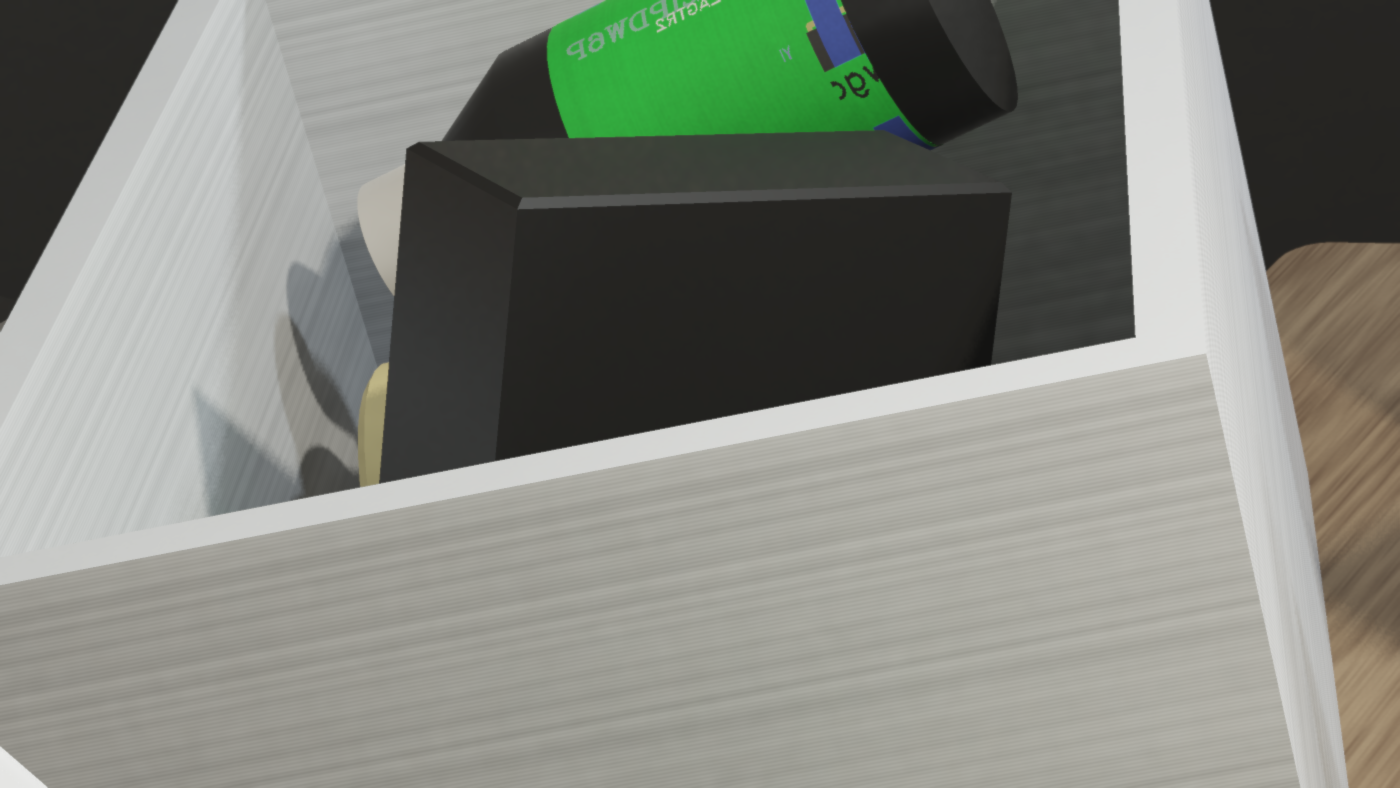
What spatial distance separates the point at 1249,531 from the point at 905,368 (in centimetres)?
11.9

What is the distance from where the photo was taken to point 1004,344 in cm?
90.3

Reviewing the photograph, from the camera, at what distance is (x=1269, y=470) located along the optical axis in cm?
72.0

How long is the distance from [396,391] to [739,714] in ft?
0.401

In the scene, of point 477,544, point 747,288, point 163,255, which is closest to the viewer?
point 477,544

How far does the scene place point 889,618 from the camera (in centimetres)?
60.5

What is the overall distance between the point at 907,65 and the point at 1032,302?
0.135 meters

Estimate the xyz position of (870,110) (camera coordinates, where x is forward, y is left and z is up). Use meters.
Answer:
(0.780, -0.031, 0.052)

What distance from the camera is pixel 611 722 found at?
615 millimetres

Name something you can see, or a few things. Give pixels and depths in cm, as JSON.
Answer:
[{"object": "block", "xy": [673, 284], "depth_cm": 68.8}]

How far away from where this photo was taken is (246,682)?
0.617 meters

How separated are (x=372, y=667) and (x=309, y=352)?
0.255m

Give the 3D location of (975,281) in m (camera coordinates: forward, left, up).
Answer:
(0.717, -0.047, 0.019)

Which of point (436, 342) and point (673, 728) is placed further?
point (436, 342)

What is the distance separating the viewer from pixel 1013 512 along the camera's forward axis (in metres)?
0.596

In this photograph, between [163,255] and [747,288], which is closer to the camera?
[747,288]

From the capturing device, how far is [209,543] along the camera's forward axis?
0.608 metres

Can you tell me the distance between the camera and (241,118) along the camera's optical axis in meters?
0.846
